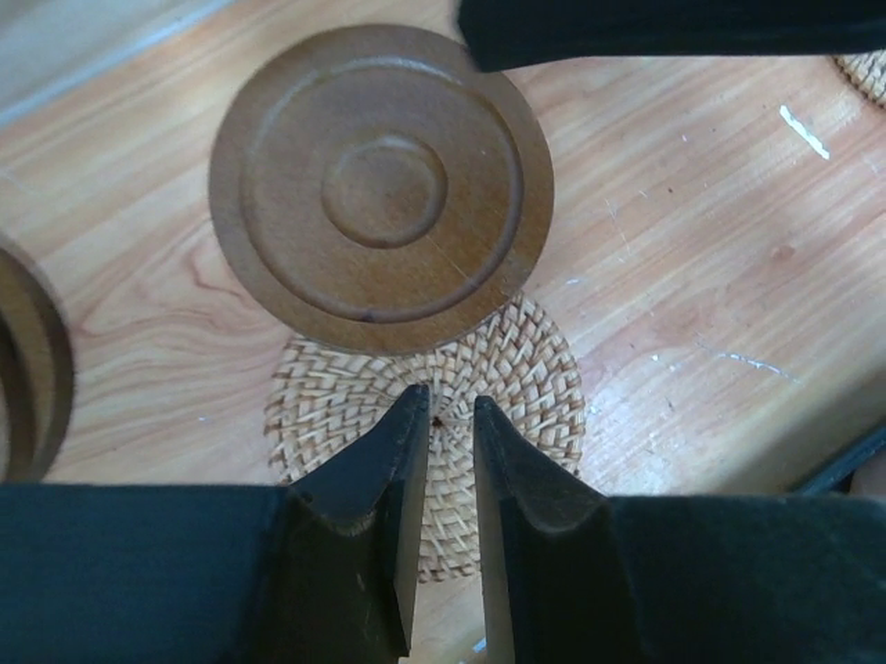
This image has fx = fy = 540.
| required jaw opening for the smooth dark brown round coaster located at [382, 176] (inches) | 4.4 |
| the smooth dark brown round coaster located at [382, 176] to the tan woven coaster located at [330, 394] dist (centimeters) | 7.6 |
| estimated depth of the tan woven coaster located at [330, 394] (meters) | 0.181 |
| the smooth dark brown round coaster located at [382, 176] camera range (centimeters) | 18.5 |
